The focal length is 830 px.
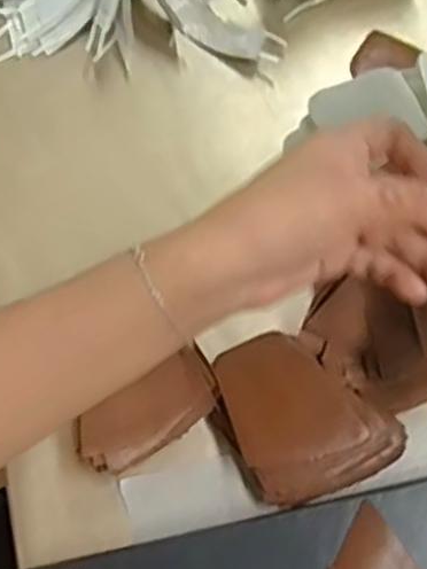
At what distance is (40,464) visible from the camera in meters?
0.459

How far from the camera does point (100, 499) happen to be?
0.450 m

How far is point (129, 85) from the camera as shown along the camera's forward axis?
0.551 m

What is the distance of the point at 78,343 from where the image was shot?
377mm

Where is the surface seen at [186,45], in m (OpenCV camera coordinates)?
(-0.018, -0.159, 0.556)

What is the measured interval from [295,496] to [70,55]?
12.70 inches

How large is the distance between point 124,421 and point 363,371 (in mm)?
136

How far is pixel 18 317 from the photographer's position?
0.372 metres

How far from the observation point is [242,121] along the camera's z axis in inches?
21.47

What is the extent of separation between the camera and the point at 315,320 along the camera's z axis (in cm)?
46.8

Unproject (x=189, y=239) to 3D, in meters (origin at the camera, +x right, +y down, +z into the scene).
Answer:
(-0.010, -0.019, 0.357)

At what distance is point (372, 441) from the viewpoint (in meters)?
0.440

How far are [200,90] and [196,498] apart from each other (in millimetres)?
262

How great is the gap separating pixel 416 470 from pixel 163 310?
7.12 inches

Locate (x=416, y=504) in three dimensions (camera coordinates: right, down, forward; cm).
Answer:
(10.5, 11.4, 43.5)

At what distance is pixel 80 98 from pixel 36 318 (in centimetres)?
22.7

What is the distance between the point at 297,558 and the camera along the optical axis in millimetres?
417
